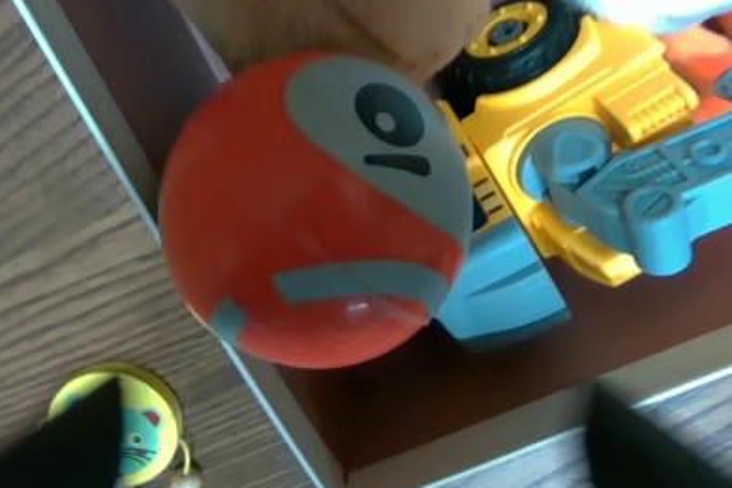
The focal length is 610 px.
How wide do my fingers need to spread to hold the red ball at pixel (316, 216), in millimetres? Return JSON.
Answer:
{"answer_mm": 52}
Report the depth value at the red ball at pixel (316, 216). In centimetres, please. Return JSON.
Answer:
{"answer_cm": 9.2}
